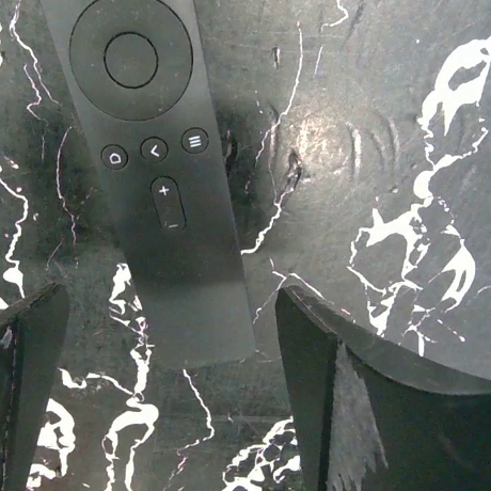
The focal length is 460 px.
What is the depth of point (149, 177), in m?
0.140
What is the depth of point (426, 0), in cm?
12.7
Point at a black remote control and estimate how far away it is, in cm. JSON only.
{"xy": [122, 20], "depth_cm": 11.7}
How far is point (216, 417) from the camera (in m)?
0.219
